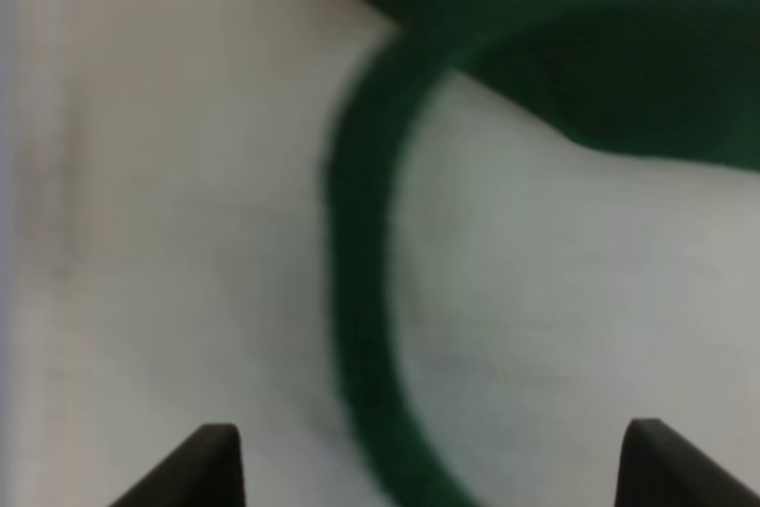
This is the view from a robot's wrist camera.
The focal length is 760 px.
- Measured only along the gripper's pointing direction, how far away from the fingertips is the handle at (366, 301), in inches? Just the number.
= 4.2
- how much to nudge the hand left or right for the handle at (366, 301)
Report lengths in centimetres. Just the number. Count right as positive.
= -1.6
